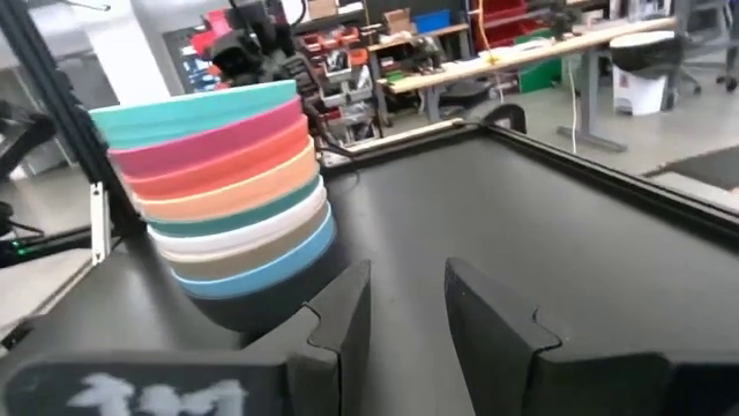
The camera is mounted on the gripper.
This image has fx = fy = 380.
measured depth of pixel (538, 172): 20 inches.
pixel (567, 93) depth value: 146 inches.
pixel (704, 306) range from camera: 10 inches.
